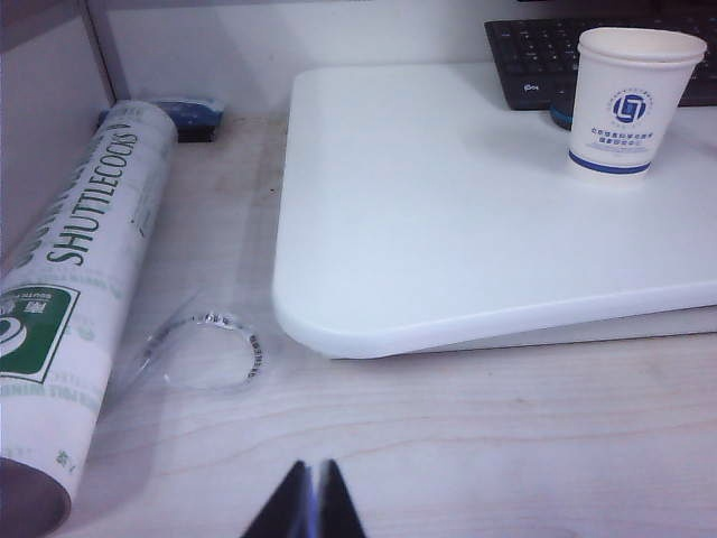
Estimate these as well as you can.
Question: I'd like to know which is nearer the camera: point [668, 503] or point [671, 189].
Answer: point [668, 503]

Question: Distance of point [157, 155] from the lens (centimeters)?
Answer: 42.7

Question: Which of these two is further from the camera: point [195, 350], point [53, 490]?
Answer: point [195, 350]

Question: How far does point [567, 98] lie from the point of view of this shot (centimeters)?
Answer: 46.8

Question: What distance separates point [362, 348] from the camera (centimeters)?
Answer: 24.9

